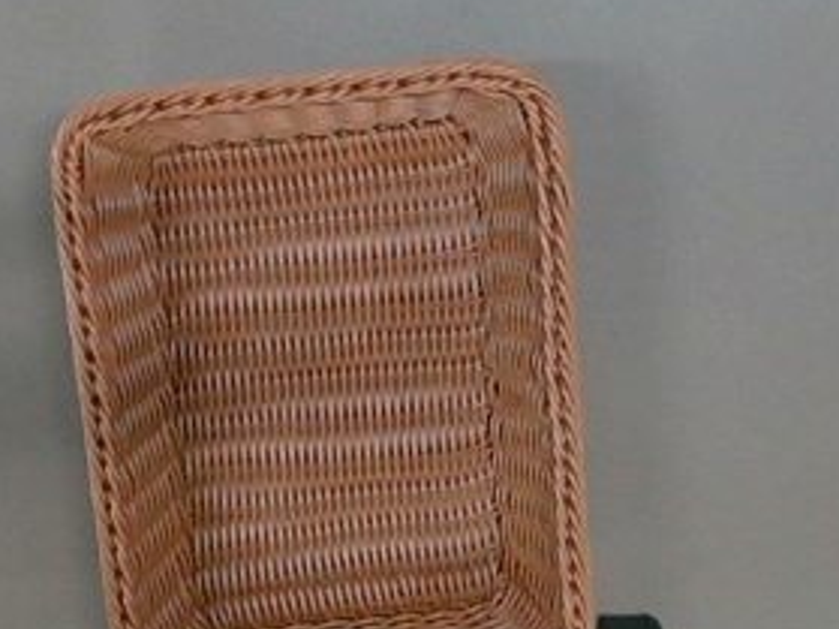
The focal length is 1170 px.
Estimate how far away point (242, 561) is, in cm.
65.1
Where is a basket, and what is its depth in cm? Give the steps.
Location: (320, 263)
Opposite edges: (88, 428), (576, 383)
Size in pixels = sqrt((576 - 88)^2 + (428 - 383)^2) = 490 px
Actual size: about 24.1 cm
Distance = focal length * actual size / size in pixels = 1170 * 24.1 / 490 = 57.5 cm
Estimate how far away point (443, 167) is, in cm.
60.6
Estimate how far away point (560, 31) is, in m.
0.598
